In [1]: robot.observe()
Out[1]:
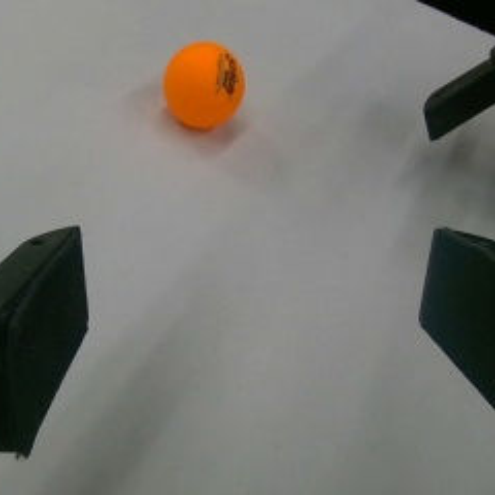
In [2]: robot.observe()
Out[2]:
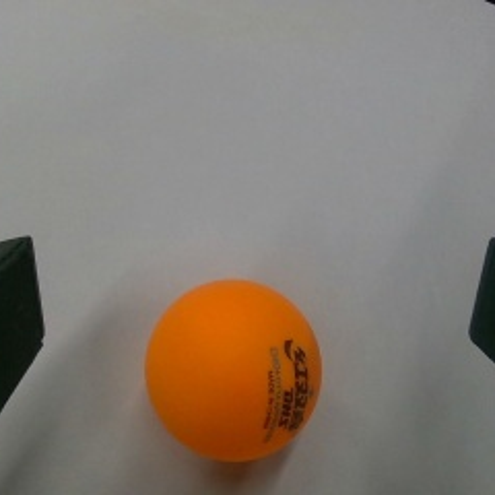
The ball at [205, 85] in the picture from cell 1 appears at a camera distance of 203 mm.
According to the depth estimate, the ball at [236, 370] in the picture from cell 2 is 86 mm from the camera.
